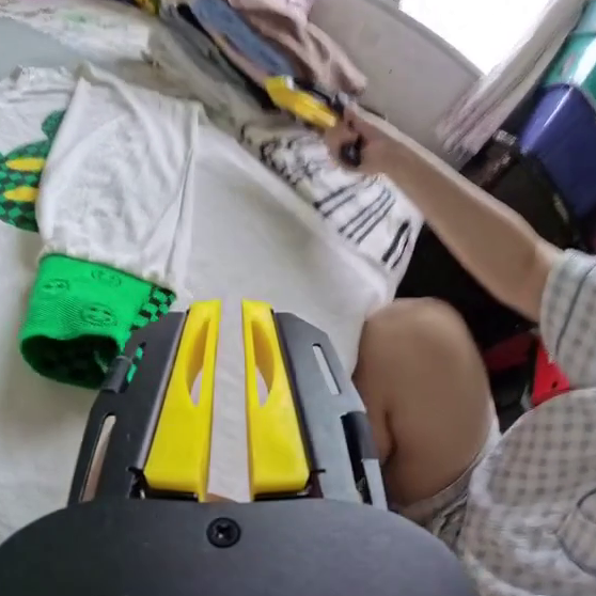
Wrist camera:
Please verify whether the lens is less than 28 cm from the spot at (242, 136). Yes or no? No
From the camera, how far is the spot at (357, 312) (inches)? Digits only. 16
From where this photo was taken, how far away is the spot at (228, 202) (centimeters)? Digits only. 38
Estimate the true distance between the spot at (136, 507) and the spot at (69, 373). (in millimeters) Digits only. 196
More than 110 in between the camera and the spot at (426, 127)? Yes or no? No
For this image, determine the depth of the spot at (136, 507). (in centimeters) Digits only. 4
